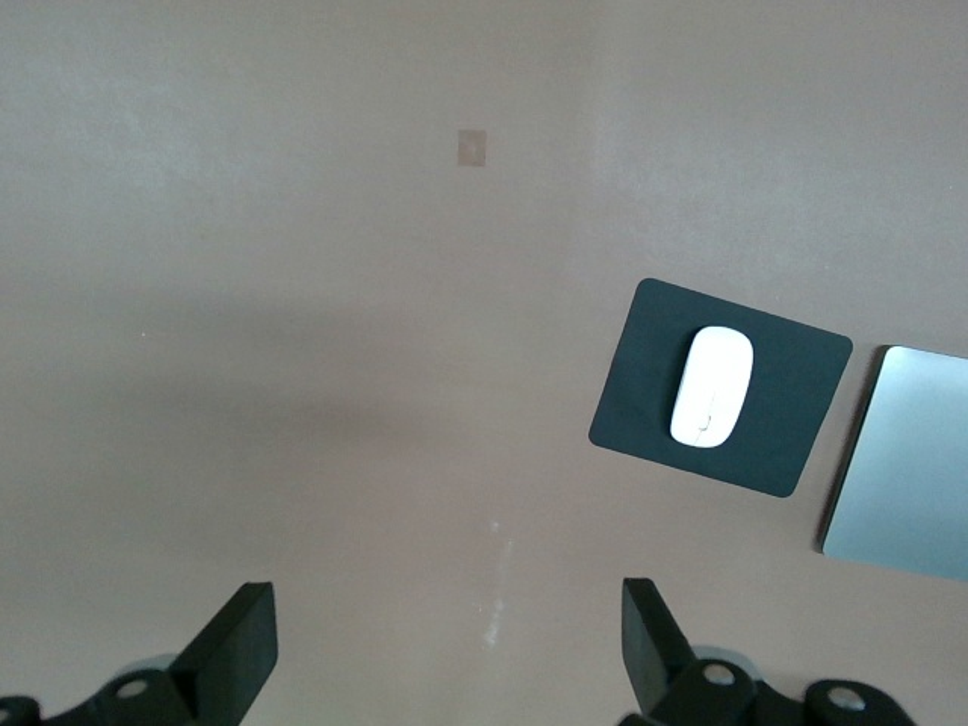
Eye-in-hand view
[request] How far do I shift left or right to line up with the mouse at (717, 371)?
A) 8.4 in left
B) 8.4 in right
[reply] B) 8.4 in right
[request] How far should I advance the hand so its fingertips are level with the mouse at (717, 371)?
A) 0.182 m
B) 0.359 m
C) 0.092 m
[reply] B) 0.359 m
